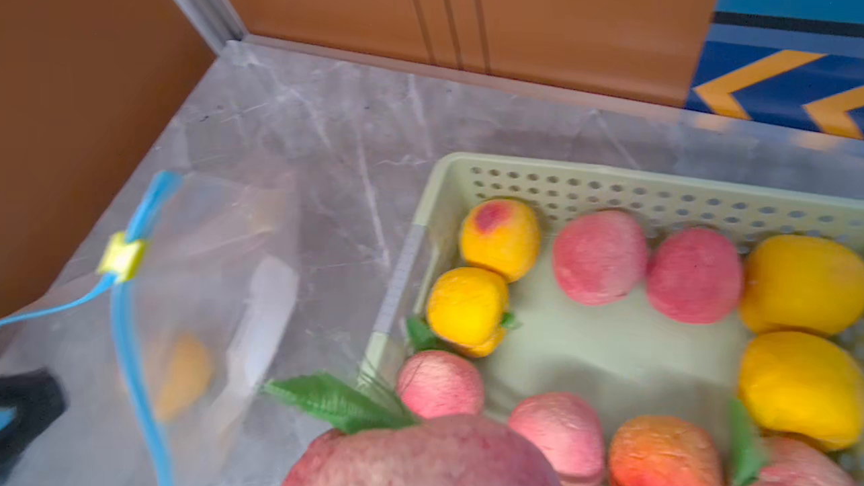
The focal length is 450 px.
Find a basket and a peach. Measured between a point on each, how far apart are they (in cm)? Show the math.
Basket: pixel (644, 365), depth ≈ 32.8 cm
Peach: pixel (599, 250), depth ≈ 30.9 cm
Gap across the image ≈ 8.7 cm
Depth gap = 32.8 - 30.9 = 1.9 cm
Distance = √(gap across the image² + depth gap²) = √(8.7² + 1.9²) = 8.9 cm
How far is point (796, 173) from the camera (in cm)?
36.2
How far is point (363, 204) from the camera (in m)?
0.463
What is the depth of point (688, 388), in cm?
31.5
